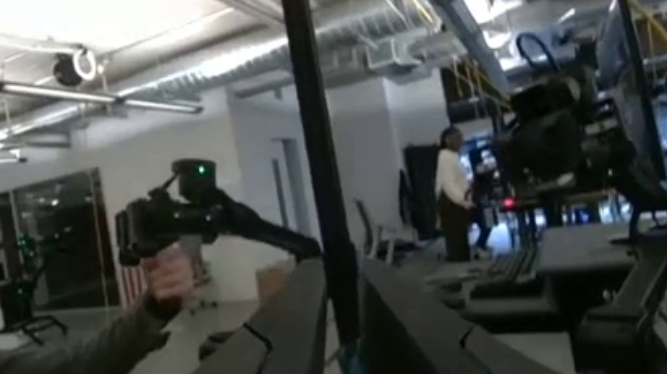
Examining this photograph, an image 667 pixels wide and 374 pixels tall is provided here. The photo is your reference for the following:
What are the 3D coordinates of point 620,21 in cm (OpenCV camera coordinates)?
(55.1, -31.8, 104.5)

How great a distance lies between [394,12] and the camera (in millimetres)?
4549

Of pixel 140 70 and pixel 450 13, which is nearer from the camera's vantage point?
pixel 450 13

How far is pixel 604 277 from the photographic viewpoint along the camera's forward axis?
1.033 m

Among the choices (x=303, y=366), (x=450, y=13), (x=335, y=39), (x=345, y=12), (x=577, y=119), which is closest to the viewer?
(x=303, y=366)

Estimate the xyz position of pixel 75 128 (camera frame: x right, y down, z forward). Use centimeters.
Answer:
(-283.3, -63.9, 556.8)

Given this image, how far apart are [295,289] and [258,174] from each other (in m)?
5.642

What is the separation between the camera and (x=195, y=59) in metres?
4.880

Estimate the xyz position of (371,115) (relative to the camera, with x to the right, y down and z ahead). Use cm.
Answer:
(39.7, -76.4, 569.8)

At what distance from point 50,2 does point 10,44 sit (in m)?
0.646

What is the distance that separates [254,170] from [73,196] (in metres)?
2.004

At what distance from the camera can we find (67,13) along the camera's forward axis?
12.770 feet

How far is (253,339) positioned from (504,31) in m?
5.523

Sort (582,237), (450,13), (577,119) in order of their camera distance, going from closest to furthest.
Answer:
(577,119) → (582,237) → (450,13)

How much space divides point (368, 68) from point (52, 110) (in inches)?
131.77

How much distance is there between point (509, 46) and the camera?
5.314 metres

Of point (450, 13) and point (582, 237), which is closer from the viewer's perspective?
point (582, 237)

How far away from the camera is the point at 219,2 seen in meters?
4.202

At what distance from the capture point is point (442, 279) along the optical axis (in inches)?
58.72

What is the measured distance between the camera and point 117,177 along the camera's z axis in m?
5.548

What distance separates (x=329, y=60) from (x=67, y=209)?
325.0cm

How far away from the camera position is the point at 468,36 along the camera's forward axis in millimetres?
4422

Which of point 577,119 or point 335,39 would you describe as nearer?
point 577,119
